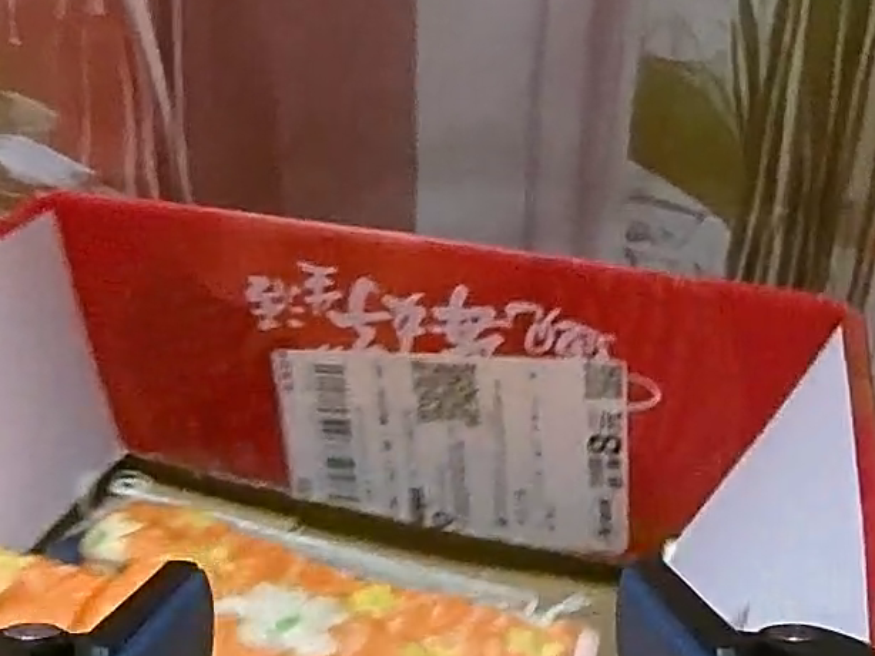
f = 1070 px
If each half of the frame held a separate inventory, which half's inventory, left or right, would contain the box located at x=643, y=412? Right
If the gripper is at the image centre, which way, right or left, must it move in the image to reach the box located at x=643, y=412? Right
